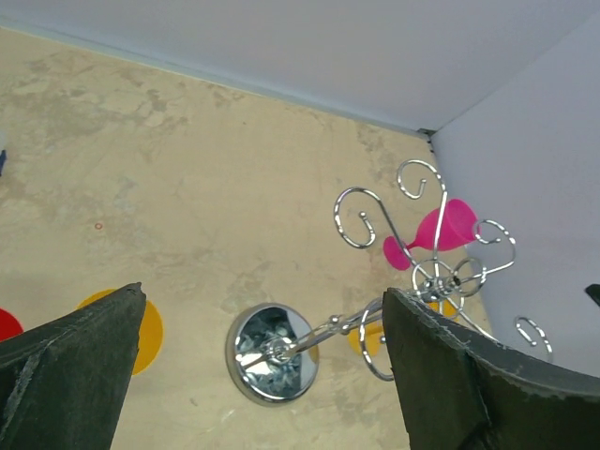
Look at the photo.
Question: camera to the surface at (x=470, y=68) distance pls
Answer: 0.913 metres.

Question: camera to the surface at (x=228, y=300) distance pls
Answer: 0.595 metres.

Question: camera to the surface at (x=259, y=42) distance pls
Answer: 0.746 metres.

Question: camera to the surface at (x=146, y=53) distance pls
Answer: 0.709 metres.

